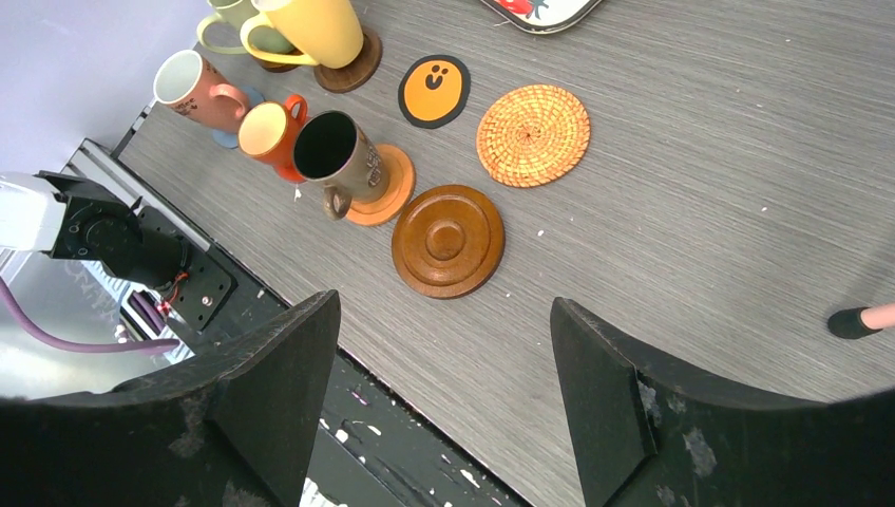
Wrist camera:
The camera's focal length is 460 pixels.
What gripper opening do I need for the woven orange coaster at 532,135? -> 4.2 in
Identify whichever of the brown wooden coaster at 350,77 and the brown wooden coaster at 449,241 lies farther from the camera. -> the brown wooden coaster at 350,77
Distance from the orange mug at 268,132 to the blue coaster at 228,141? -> 5.3 in
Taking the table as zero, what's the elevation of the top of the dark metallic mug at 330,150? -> 3.7 in
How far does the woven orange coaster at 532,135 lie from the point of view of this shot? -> 16.9 in
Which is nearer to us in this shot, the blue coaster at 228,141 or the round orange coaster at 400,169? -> the round orange coaster
